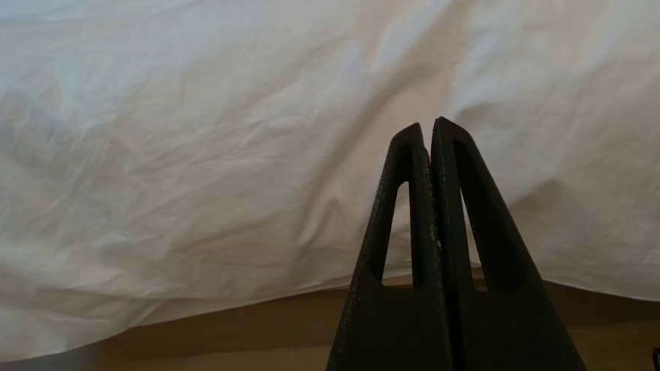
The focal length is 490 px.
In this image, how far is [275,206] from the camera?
0.395 m

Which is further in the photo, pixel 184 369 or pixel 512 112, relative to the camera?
pixel 184 369

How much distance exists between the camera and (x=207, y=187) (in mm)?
395

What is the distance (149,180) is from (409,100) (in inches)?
8.30

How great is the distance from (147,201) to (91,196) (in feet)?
0.159

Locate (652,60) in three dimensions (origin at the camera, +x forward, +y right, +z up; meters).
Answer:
(0.327, 0.232, 0.090)

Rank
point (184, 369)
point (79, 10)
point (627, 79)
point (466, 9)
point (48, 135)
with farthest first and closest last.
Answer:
point (184, 369)
point (79, 10)
point (48, 135)
point (466, 9)
point (627, 79)

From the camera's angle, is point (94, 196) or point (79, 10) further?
point (79, 10)

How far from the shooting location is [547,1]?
1.171ft

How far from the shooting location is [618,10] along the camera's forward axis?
34.6 cm

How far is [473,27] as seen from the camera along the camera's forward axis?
36.4cm

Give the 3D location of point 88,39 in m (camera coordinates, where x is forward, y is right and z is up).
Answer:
(0.434, -0.201, 0.124)

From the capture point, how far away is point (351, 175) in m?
0.389

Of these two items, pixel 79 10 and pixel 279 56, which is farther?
pixel 79 10

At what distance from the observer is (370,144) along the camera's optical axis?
0.382 m

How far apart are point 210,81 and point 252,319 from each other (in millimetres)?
513

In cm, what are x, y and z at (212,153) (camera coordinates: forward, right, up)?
(38.9, -8.7, 2.5)

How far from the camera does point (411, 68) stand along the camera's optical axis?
36.7 centimetres

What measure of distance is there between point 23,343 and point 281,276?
0.258 meters

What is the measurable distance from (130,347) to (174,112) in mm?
627

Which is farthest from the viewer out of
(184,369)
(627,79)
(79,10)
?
(184,369)

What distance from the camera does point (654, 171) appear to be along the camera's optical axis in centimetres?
34.8

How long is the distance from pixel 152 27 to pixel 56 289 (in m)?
0.232
